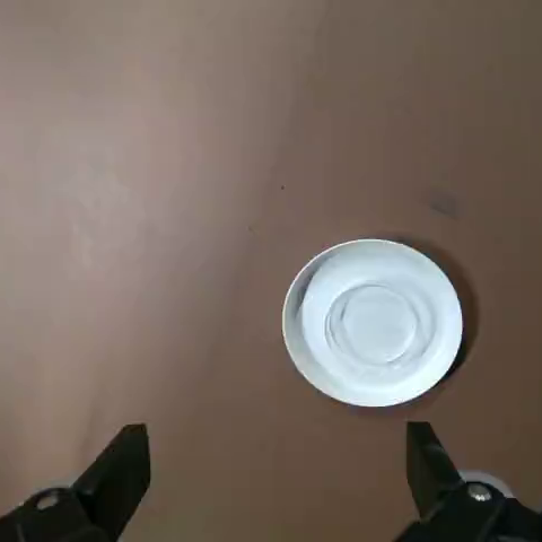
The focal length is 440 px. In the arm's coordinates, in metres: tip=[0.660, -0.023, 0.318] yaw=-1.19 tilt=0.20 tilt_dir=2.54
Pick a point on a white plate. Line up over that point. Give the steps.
White plate: pixel (373, 324)
Spot straight below the gripper: (346, 259)
Gap right in the picture ≈ 0.029 m
Gap up in the picture ≈ -0.070 m
Picture right, in the arm's axes = (cos(yaw), sin(yaw)) = (cos(-1.19), sin(-1.19)) = (0.372, -0.928)
Picture up, in the arm's axes = (-sin(yaw), cos(yaw)) = (0.928, 0.372)
Move = gap right × picture right + gap up × picture up = 0.029 × (0.372, -0.928) + (-0.070) × (0.928, 0.372) = (-0.054, -0.053) m
Target = tip + move = (0.660, -0.023) + (-0.054, -0.053) = (0.606, -0.076) m
Distance to move = √((-0.054)² + (-0.053)²) = 0.076 m
Lined up before the move (within 0.02 m)? 0.076 ≥ 0.02, so no
